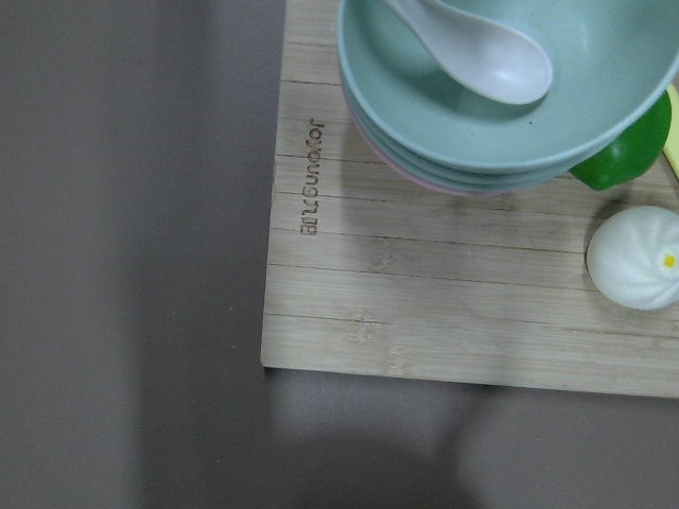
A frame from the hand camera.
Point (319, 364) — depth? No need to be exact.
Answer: ~31 centimetres.
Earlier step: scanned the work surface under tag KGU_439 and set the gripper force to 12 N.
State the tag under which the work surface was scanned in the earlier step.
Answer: KGU_439
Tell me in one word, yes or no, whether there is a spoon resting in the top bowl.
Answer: Yes
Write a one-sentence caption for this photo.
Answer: A stack of bowls with a white spoon sits on a wooden board beside a white bun-shaped item and a shiny green object.
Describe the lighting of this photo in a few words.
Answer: Dim, with soft shadows
